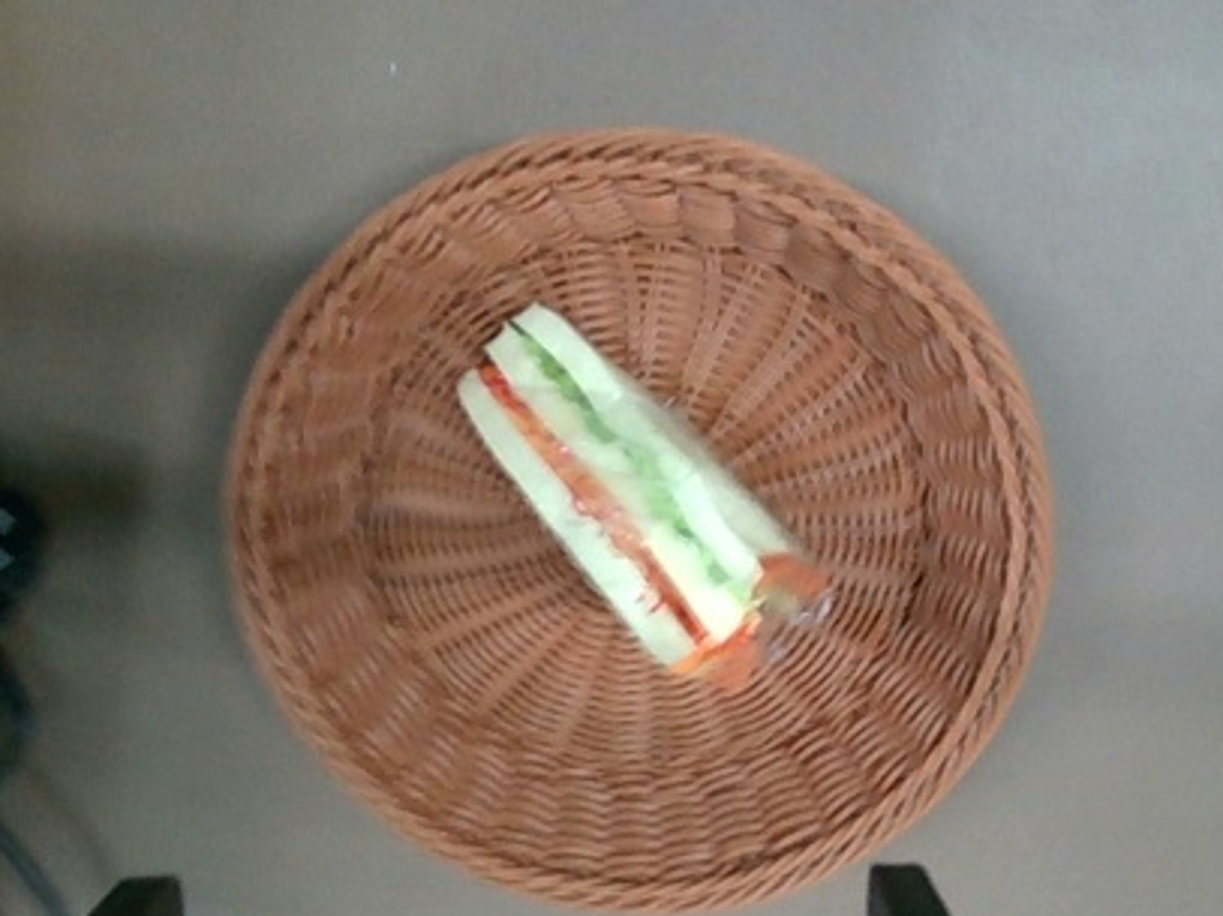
- width of the basket at (347,662): 28.9cm.
- the sandwich at (632,491) est. width: 5.5cm.
- farther target (the sandwich at (632,491), the basket at (347,662)): The basket.
